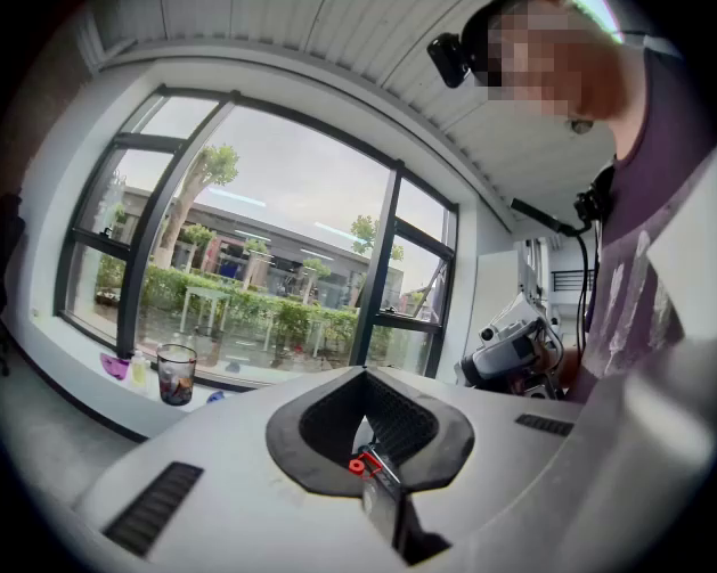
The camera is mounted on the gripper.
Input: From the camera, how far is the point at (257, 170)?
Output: That's 101.8 cm.
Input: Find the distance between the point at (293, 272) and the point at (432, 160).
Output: I get 157.8 cm.
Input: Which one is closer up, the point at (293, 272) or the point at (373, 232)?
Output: The point at (293, 272), I think.
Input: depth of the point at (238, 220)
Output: The depth is 99.7 cm.
